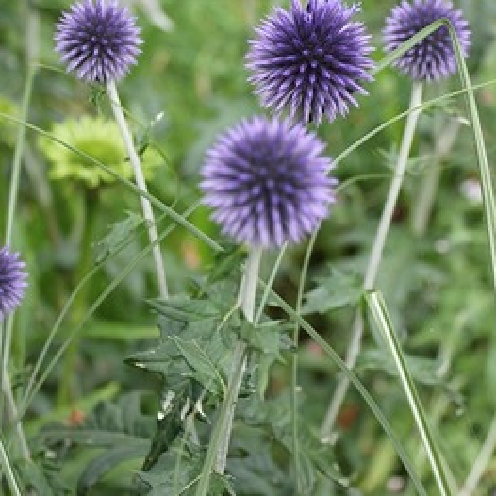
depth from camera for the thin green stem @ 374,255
Its depth is about 668 mm.
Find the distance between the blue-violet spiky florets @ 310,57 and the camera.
The depth is 548 mm.
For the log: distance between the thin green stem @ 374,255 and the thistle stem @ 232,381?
It comes to 161 mm.
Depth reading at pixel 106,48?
About 593 mm from the camera.
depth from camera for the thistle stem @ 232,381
521 mm.
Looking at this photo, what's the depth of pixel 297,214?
Depth: 506 mm.
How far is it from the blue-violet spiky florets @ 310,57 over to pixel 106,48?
roughly 86 mm
